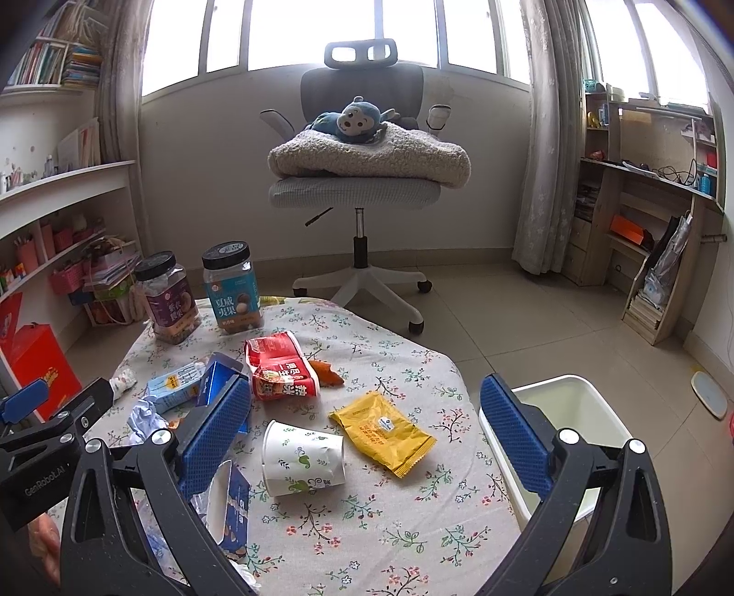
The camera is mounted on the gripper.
Input: Please compute the straight-line distance between the floral tablecloth located at 367,541 and the tipped paper cup located at 301,459. I need it in millimetres. Return JSON.
Output: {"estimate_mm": 109}
Input: please estimate depth for the floral tablecloth located at 367,541
I need it in millimetres. Return JSON.
Output: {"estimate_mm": 197}
Input: Give me the direct distance from the white bin located at 564,404 to the yellow wrapper located at 381,431. I need it in millimetres. Return JSON.
Output: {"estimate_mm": 328}
Input: If I'm looking through this camera, how far away is the yellow wrapper located at 381,431 in millimetres? Return JSON.
Output: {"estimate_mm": 313}
